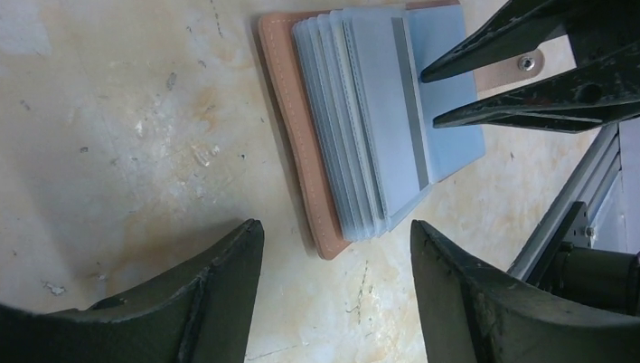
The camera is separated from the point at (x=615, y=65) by 13 cm.
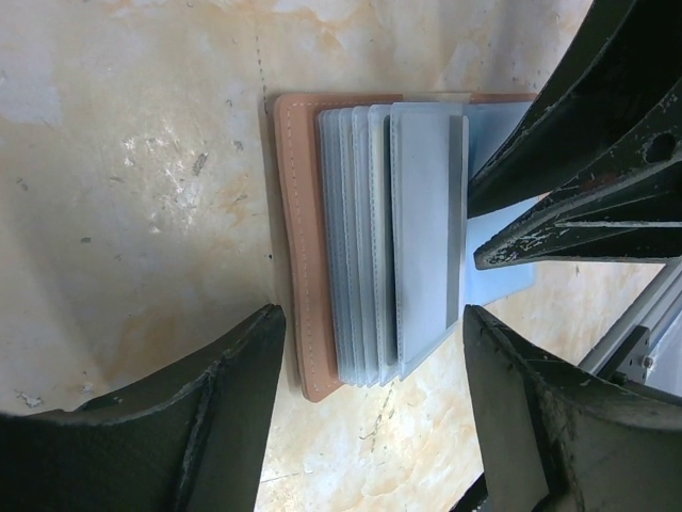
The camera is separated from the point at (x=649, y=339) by 43 cm.
